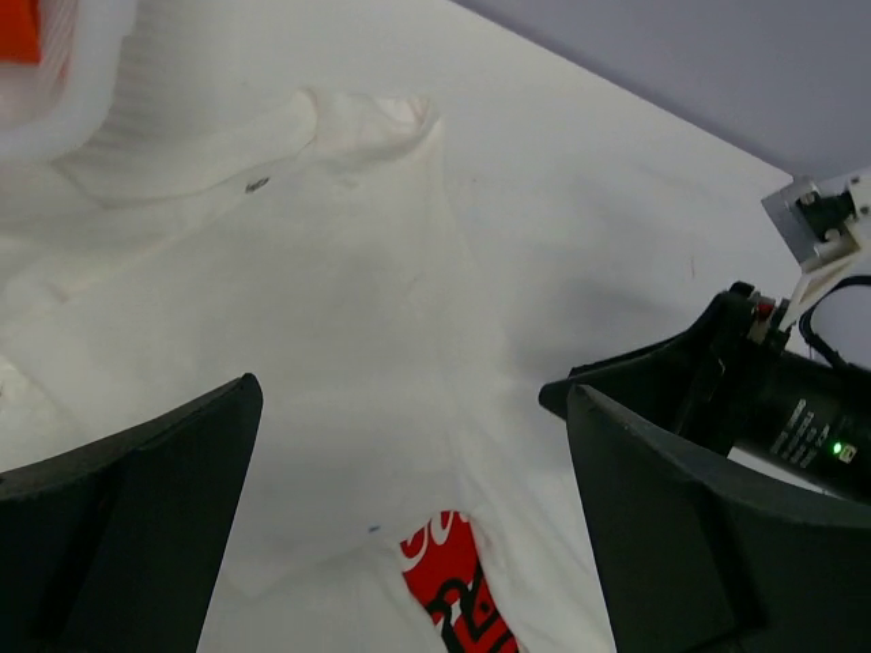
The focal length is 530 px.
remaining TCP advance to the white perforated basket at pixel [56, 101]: 4.1 in
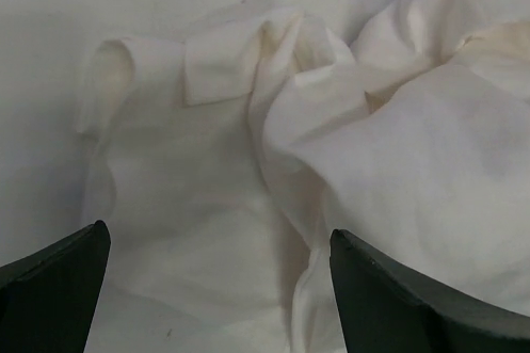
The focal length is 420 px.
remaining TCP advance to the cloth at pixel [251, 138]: 3.5 in
